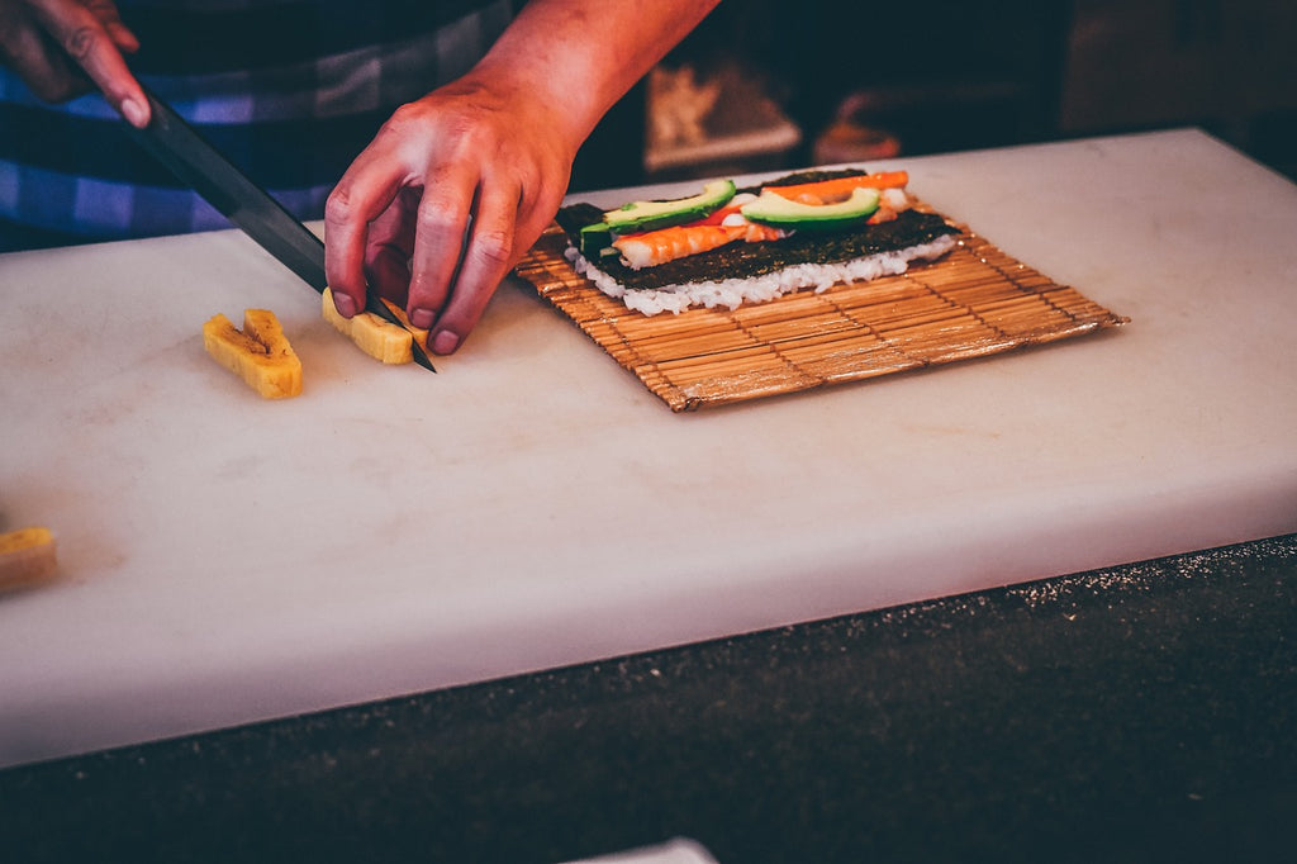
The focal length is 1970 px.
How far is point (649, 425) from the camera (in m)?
0.89
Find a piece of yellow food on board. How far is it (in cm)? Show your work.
Position in the image: (376, 331)
Endpoints: (322, 308), (426, 349)
Size in the image = √((426 − 322)² + (349 − 308)²) = 112 px
Physical size ≈ 5.2 cm
Distance from the camera = focal length × physical size ÷ size in the image = 1970 × 5.2 ÷ 112 = 91.5 cm
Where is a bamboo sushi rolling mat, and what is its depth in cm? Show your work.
Position in the image: (822, 323)
Endpoints: (522, 276), (1124, 318)
Size in the image = √((1124 − 522)² + (318 − 276)²) = 603 px
Physical size ≈ 29.0 cm
Distance from the camera = focal length × physical size ÷ size in the image = 1970 × 29.0 ÷ 603 = 94.7 cm
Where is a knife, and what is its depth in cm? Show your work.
Position in the image: (246, 204)
Endpoints: (145, 93), (435, 370)
Size in the image = √((435 − 145)² + (370 − 93)²) = 401 px
Physical size ≈ 18.8 cm
Distance from the camera = focal length × physical size ÷ size in the image = 1970 × 18.8 ÷ 401 = 92.4 cm
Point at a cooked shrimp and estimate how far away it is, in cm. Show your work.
Position in the image: (673, 243)
Endpoints: (617, 251), (745, 229)
Size in the image = √((745 − 617)² + (251 − 229)²) = 130 px
Physical size ≈ 6.3 cm
Distance from the camera = focal length × physical size ÷ size in the image = 1970 × 6.3 ÷ 130 = 95.5 cm
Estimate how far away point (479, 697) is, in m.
0.80
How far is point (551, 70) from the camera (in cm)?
100.3
